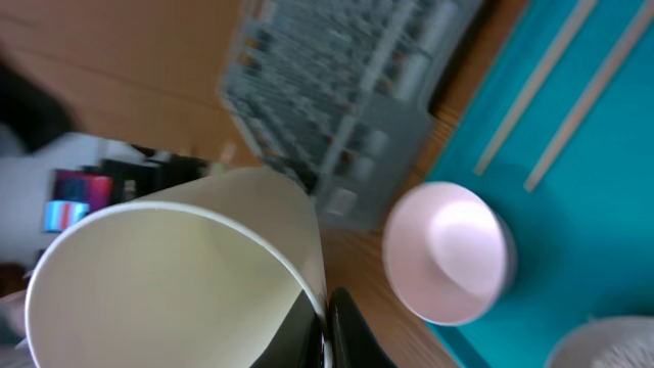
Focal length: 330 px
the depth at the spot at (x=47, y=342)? around 87 millimeters
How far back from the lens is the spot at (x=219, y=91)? around 812 millimeters
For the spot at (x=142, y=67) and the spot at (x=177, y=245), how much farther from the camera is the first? around 587 millimeters
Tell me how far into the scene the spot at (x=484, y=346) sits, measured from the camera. around 286 millimeters
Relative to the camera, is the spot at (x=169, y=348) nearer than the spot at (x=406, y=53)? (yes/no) yes
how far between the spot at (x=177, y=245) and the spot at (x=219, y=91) around 755 millimeters
